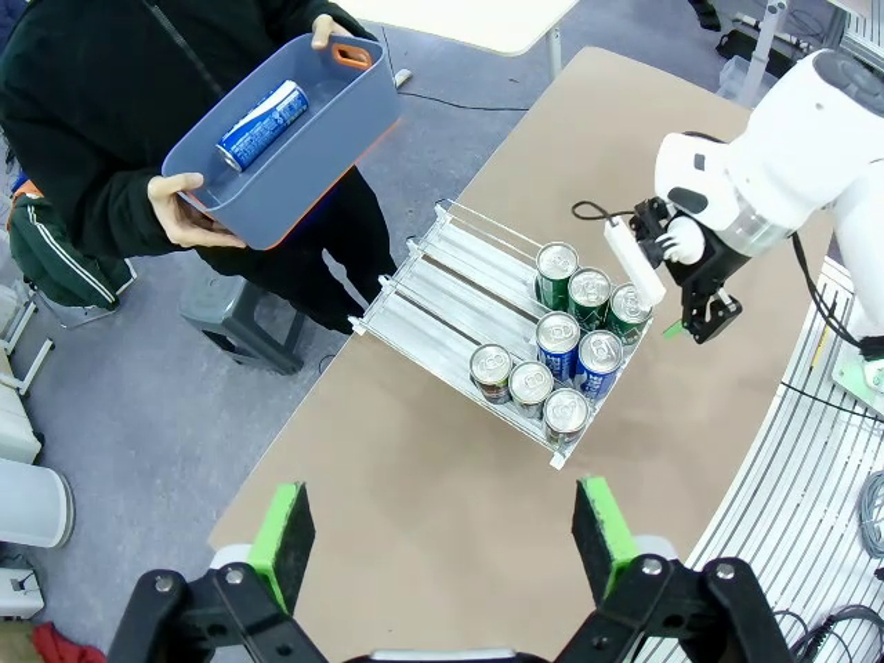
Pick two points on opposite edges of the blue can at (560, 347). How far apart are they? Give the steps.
Real size ≈ 4.4 cm
Edges: (537, 347), (576, 347)
Size in pixels = 576 - 537 = 39 px
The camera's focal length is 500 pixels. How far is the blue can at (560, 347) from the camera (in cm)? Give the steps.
Distance = focal length * real size / size in pixels = 500 * 4.4 / 39 = 56.4 cm
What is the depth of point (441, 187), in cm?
195.6
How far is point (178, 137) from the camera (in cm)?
59.5
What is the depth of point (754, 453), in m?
0.694
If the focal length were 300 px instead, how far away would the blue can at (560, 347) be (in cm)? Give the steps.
Distance = focal length * real size / size in pixels = 300 * 4.4 / 39 = 33.8 cm
